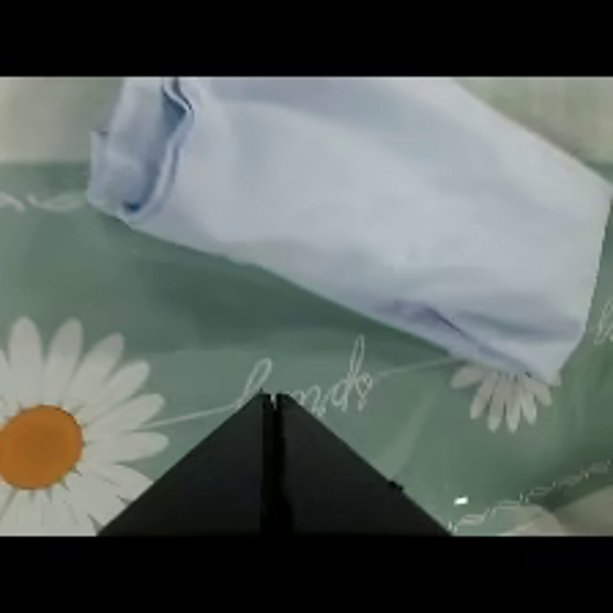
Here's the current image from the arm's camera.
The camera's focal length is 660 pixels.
Query: Has the spot at pixel (34, 332) got more than 30 inches of space between it and the camera? Yes or no?
Result: no
Query: Straight-line distance, the spot at pixel (124, 203) to the spot at pixel (540, 422)?
Result: 12.9 inches
Query: What distance is the spot at pixel (80, 362) from the camera at?
Result: 12.0 inches
